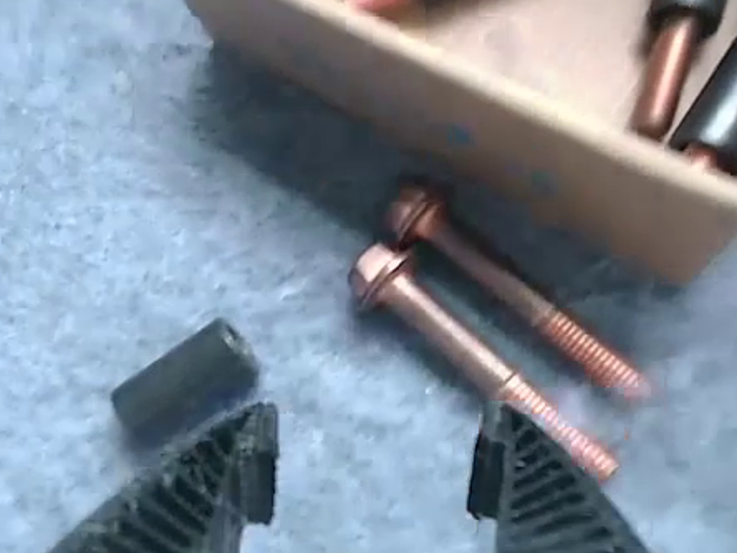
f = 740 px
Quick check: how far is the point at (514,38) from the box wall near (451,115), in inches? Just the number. 2.1
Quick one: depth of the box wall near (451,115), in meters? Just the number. 0.166
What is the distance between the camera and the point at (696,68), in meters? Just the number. 0.195
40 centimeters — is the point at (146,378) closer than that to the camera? yes
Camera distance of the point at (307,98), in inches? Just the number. 8.4
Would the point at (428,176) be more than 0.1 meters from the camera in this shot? yes
